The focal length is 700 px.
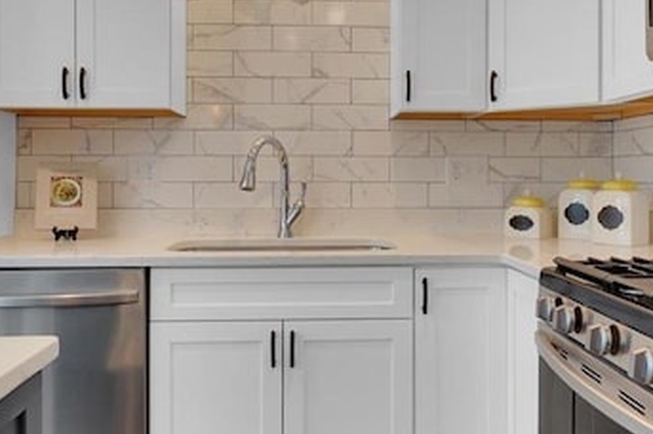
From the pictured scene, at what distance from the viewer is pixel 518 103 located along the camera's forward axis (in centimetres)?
226

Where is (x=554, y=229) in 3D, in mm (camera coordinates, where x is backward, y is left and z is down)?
(-2571, -859, 45)

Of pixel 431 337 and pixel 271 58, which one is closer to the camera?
pixel 431 337

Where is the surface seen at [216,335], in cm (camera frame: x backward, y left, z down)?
(-208, 32, 34)

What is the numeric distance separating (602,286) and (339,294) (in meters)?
0.88

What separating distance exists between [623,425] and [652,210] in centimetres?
133

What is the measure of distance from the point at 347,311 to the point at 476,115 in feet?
2.90

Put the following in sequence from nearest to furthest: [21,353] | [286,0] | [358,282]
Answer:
[21,353] → [358,282] → [286,0]

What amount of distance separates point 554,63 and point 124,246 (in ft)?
4.91

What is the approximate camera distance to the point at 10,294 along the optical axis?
2057 mm

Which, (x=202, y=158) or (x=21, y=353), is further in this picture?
(x=202, y=158)

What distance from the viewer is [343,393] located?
6.88ft

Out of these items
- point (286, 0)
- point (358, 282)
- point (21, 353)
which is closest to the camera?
point (21, 353)

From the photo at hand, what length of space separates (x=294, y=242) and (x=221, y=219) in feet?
1.03

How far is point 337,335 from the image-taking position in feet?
6.85

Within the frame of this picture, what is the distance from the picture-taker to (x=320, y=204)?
2.70 meters

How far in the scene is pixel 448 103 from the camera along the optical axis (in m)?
2.35

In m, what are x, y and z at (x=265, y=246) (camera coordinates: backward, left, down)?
(-2.57, 0.22, 0.10)

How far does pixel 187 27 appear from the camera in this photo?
8.69 ft

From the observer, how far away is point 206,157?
8.82ft

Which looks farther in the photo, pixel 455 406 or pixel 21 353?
pixel 455 406

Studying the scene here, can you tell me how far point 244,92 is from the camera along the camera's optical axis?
2.67 m

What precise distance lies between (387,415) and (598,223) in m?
0.95
